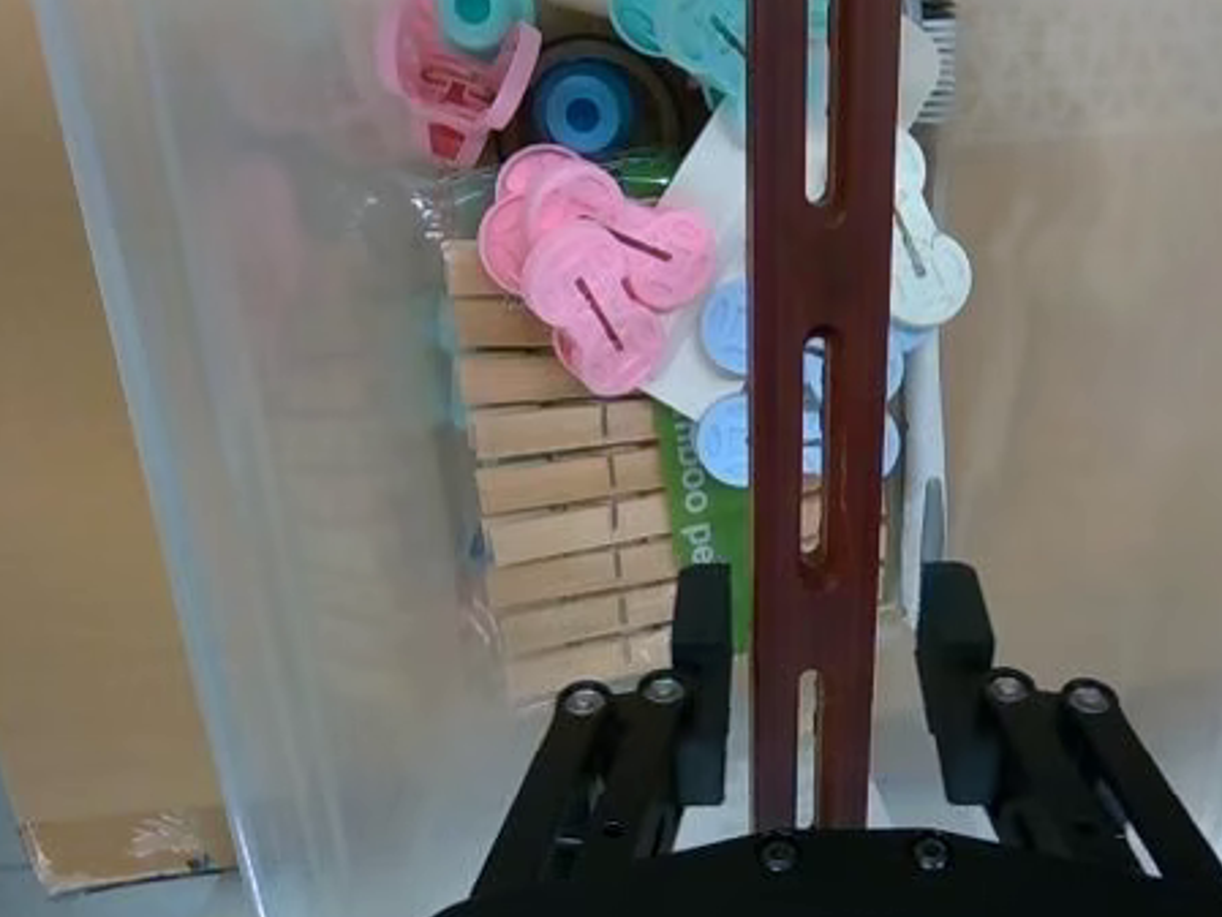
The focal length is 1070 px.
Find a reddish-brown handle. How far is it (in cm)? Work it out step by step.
Pixel: (817, 257)
Opposite edges: (752, 331), (885, 331)
Apparent size = 885 - 752 = 133 px
True size ≈ 1.9 cm
Depth = focal length × true size / apparent size = 1070 × 1.9 / 133 = 15.3 cm
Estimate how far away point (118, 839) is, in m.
0.352
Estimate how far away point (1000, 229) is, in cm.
31.3
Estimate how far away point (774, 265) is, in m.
0.146
